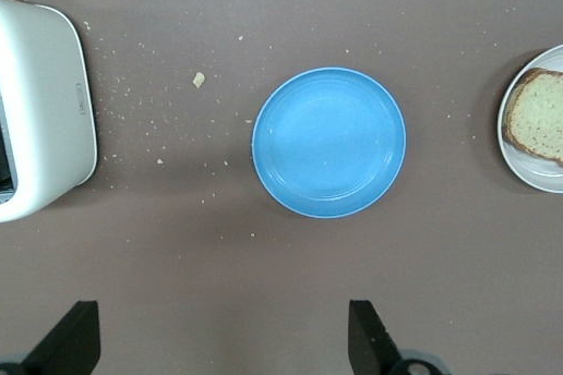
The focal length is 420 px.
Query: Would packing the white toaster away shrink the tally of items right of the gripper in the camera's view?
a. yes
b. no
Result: b
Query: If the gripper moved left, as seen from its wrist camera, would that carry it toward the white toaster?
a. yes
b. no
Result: a
